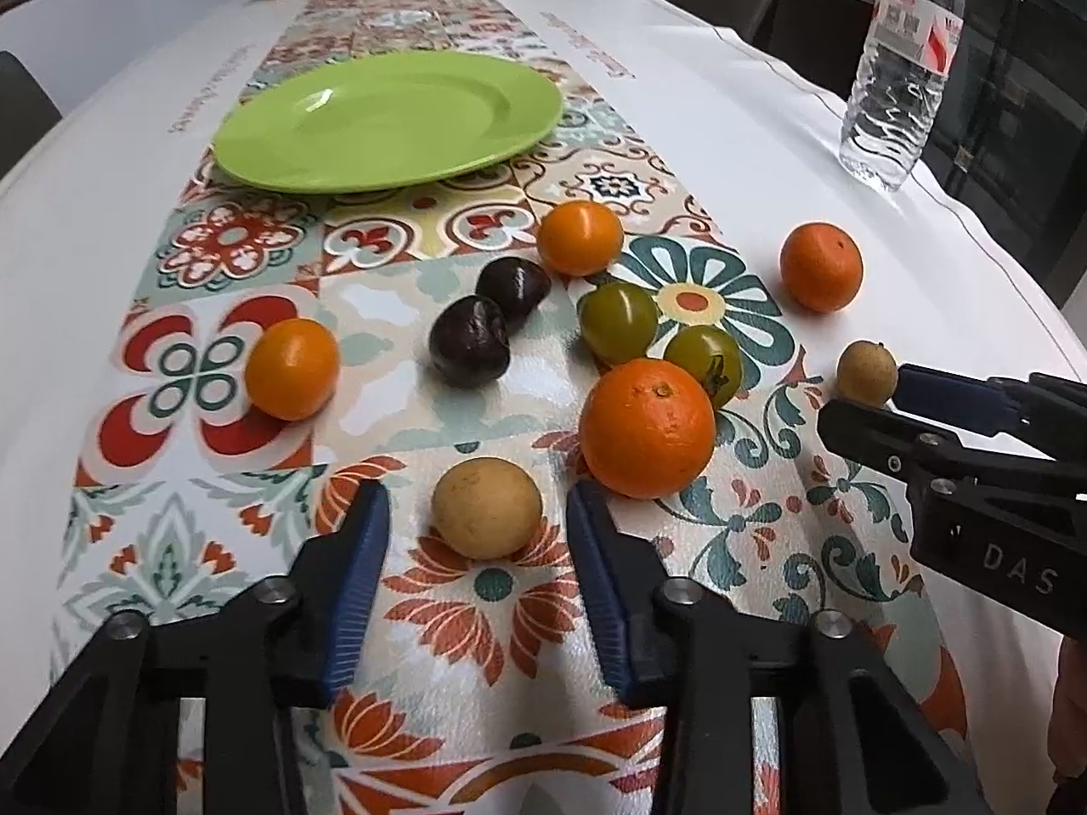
(1) Would the camera flash's light be stronger by the time it reached the small tan round fruit seen at (488,507) than at the patterned table runner seen at (399,259)?
Solution: yes
(2) To keep the patterned table runner seen at (399,259) from colliding with the large orange seen at (647,427), which sideways direction in the image should it not be moved, right or left?
Solution: right
(3) Suppose the robot picks up the patterned table runner seen at (399,259), then the large orange seen at (647,427). Which way does its hand move between the picks, right or left?
Solution: right
